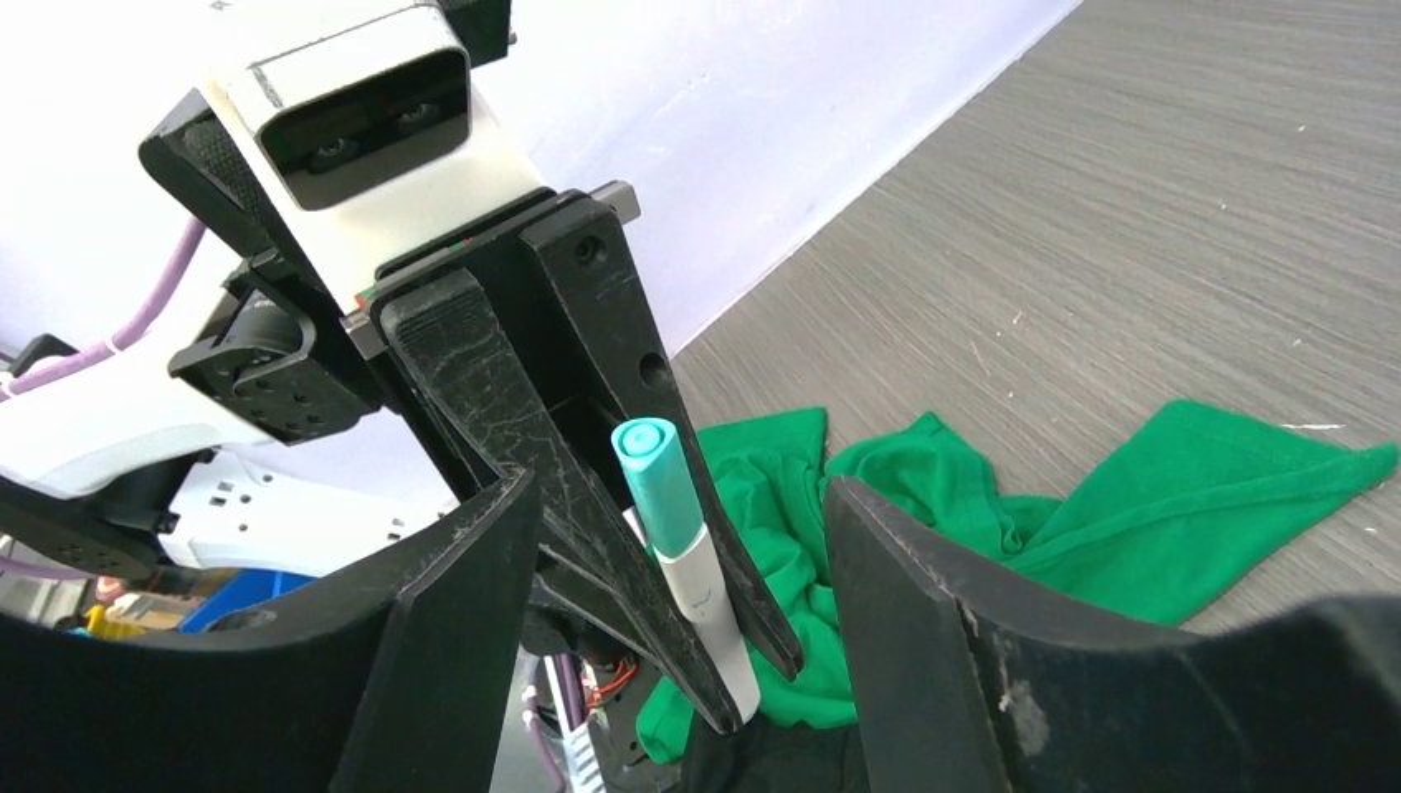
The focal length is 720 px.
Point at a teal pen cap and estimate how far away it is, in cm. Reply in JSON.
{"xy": [650, 453], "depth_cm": 12.9}
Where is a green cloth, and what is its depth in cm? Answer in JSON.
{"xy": [1208, 491], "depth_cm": 37.2}
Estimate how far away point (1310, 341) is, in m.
0.399
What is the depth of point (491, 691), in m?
0.115
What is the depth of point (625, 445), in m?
0.132
